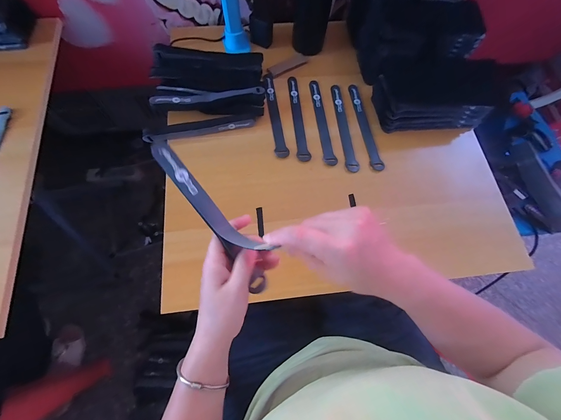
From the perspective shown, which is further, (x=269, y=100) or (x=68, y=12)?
(x=68, y=12)

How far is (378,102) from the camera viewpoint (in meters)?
0.481

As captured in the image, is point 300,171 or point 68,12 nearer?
point 300,171

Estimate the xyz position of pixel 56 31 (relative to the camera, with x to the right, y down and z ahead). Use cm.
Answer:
(-51.2, -40.9, 56.0)

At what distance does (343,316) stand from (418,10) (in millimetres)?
609

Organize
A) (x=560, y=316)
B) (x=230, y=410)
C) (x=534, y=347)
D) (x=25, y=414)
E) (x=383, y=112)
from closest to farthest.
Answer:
(x=534, y=347) < (x=230, y=410) < (x=383, y=112) < (x=25, y=414) < (x=560, y=316)

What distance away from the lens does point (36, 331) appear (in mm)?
578

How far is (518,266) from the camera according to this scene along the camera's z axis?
43.7 centimetres

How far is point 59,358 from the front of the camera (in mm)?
717

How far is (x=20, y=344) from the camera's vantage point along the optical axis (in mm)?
538

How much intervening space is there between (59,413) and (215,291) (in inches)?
38.29

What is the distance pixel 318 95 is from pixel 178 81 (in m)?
0.282

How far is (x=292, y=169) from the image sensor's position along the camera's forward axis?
17.65 inches

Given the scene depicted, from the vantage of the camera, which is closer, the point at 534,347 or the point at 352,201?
the point at 534,347

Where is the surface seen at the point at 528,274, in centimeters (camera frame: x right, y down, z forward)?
(101.5, 26.5, 100.6)

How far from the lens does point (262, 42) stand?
1.840 feet

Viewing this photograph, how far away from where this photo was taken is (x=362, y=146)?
47.0 cm

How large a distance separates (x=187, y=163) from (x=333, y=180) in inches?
10.23

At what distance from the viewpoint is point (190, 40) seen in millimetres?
580

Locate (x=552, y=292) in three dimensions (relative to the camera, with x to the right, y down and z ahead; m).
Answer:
(1.141, 0.348, 1.030)

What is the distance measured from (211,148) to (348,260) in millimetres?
342

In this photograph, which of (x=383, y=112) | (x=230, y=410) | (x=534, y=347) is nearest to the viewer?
(x=534, y=347)

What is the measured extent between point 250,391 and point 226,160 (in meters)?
0.387
